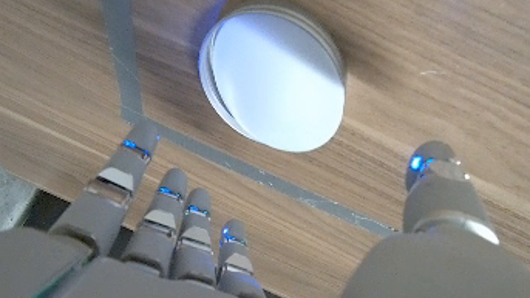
**Question:** How much jaw opening does the lid at (272, 76) require?
A: 83 mm B: 50 mm
**Answer:** A

**Question:** What depth would a depth sensor at the camera report for the lid at (272, 76)?
A: 376 mm B: 182 mm C: 262 mm
**Answer:** B

